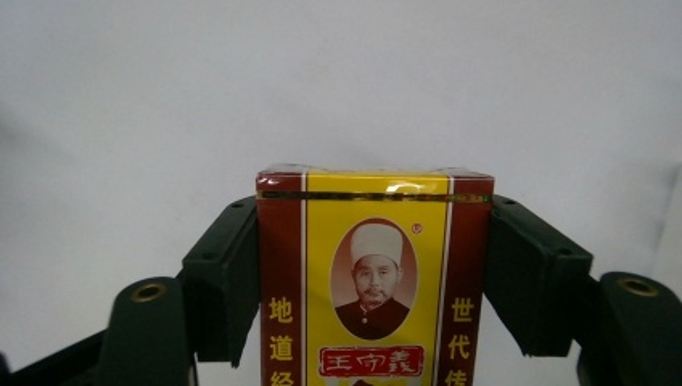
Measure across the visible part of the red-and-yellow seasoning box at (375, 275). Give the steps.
Physical size: about 5.6 cm
Opposite edges: (261, 275), (483, 275)
Size in pixels = 483 - 261 = 222 px
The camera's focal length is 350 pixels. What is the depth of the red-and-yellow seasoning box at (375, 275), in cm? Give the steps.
Distance from the camera = focal length * physical size / size in pixels = 350 * 5.6 / 222 = 8.8 cm
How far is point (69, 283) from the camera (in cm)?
18.7
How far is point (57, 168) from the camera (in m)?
0.214
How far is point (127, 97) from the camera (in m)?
0.233
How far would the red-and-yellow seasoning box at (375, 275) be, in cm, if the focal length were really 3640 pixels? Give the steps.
Distance from the camera = focal length * physical size / size in pixels = 3640 * 5.6 / 222 = 91.8 cm
